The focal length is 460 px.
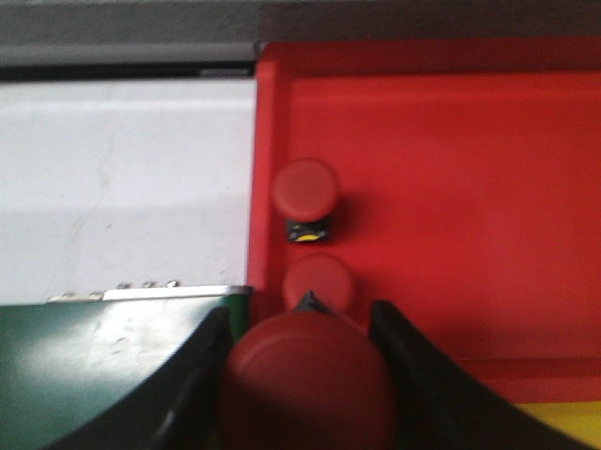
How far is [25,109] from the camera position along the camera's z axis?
0.37 metres

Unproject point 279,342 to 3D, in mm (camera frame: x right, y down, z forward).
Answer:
(-3, 25, 89)

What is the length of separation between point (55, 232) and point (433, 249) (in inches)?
10.70

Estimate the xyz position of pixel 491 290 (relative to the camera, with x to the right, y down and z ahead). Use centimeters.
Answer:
(13.0, 5.1, 31.3)

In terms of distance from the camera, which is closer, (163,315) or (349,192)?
(163,315)

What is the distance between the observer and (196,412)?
3.02 inches

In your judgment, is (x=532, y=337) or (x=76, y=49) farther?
(x=76, y=49)

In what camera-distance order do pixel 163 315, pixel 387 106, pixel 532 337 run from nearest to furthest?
pixel 163 315, pixel 532 337, pixel 387 106

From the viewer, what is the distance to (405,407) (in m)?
0.09

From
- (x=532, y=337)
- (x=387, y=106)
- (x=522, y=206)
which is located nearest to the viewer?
(x=532, y=337)

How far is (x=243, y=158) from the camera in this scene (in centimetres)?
35.3

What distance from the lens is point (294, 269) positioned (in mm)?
247

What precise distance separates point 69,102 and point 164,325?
0.726ft

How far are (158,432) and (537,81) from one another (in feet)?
1.24

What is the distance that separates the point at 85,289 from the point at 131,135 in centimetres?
12.1

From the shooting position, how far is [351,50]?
33.1cm

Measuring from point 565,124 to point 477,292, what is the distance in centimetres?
14.6

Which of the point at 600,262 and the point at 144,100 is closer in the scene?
the point at 600,262

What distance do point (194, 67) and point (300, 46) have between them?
0.313 ft

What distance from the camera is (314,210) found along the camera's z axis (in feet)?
0.84

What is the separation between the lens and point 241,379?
88 mm

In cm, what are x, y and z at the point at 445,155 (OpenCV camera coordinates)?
(10.9, -4.4, 34.2)

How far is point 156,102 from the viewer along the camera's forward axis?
36.8cm
